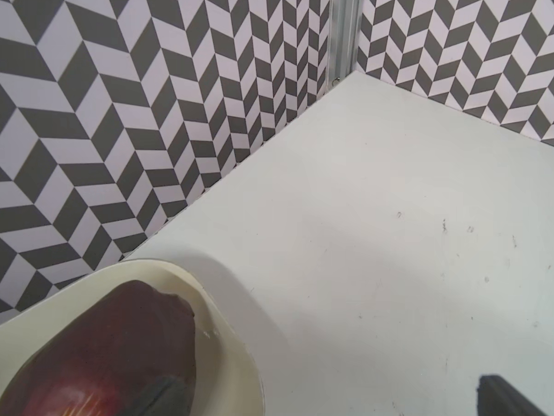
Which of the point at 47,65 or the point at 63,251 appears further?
the point at 63,251

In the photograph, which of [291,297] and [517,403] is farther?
[291,297]

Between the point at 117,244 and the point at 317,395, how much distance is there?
9.46 inches

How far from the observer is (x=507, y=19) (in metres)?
0.32

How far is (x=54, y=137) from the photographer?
238 mm

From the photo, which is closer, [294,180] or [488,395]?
[488,395]

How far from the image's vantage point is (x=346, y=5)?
40.6 centimetres

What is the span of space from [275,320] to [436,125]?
12.55 inches

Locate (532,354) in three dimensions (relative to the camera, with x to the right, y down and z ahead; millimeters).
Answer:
(191, 102, 223)

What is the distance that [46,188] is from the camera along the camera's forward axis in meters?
0.25

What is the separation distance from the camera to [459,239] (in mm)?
291

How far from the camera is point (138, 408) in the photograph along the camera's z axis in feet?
0.25

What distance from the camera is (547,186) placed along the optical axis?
32.8cm

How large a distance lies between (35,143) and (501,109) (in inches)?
19.10

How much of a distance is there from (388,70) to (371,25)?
63 millimetres

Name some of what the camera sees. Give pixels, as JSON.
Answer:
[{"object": "red apple", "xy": [104, 352]}]

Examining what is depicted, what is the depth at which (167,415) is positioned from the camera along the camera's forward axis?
0.275 ft

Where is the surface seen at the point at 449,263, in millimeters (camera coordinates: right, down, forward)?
(158, 47, 274)
